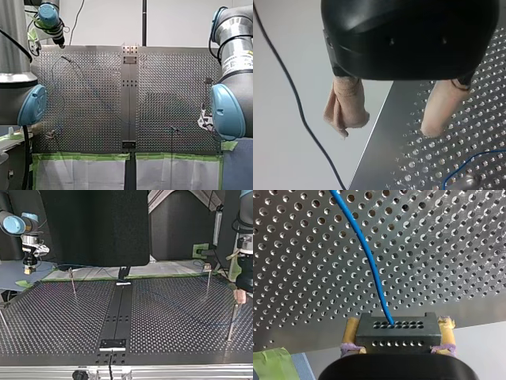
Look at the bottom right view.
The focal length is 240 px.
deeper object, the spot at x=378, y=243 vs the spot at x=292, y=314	the spot at x=292, y=314
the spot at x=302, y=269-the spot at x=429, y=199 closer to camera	the spot at x=429, y=199
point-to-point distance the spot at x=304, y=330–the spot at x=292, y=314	38 mm
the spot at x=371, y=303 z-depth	362 mm
